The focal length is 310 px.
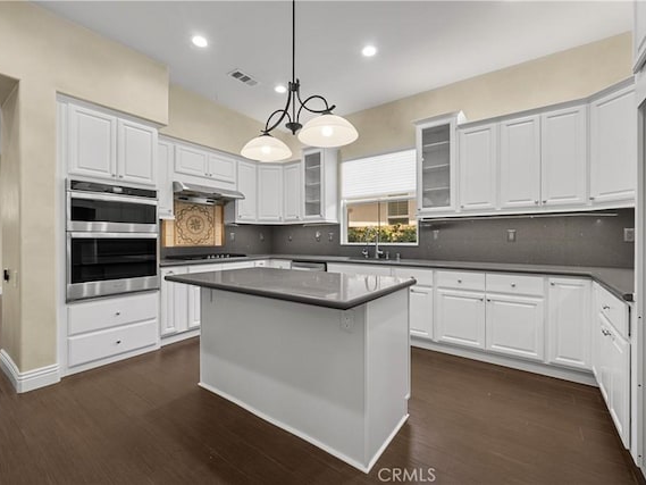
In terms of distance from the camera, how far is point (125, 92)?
3202 millimetres

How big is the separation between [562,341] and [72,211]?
14.7 ft

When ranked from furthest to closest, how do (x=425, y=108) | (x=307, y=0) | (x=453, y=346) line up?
(x=425, y=108) > (x=453, y=346) > (x=307, y=0)

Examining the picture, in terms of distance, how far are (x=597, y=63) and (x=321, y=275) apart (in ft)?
11.3

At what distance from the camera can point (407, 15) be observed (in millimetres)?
2697

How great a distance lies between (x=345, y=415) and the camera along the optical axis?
1.76 metres

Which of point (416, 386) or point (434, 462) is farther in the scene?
point (416, 386)

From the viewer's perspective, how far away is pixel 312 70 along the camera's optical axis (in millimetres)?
3620

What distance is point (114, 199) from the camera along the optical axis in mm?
3127

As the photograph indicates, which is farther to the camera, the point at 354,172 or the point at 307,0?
the point at 354,172

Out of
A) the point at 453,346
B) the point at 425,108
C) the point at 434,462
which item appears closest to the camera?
the point at 434,462

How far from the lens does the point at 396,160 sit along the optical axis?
4.34 m

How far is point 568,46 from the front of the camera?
3.10 m

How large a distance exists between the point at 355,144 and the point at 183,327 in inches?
137

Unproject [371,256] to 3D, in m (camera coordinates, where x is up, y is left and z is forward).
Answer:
(-0.20, -0.72, 4.56)

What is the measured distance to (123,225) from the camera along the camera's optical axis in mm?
3191

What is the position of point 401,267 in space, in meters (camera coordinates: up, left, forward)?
(-0.28, -0.90, 3.55)

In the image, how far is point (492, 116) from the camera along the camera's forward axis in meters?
3.59

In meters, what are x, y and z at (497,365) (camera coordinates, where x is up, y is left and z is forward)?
(-1.20, -1.71, 3.03)

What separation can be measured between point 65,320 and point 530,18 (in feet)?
16.2

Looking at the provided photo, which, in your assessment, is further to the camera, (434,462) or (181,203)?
(181,203)

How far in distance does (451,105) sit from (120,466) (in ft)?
15.0

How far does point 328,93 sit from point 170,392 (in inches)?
151
